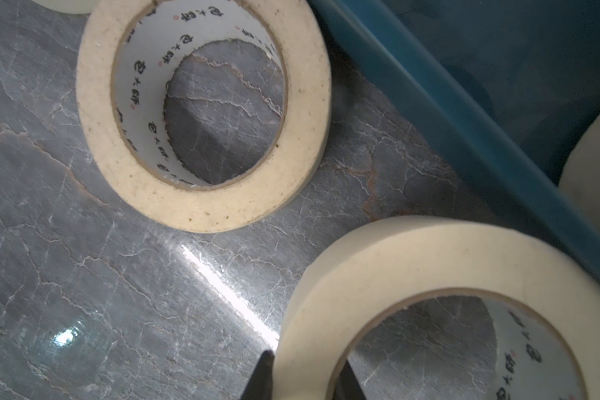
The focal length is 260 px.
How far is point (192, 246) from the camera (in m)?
0.159
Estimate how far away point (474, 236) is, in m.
0.076
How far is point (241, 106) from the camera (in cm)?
14.7
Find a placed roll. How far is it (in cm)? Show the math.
Location: (140, 34)
Edges: (79, 115), (329, 115)
Size in pixels = 329 - 79 = 250 px
True size ~ 11.6 cm
Distance from the camera = focal length * true size / size in pixels = 260 * 11.6 / 250 = 12.1 cm
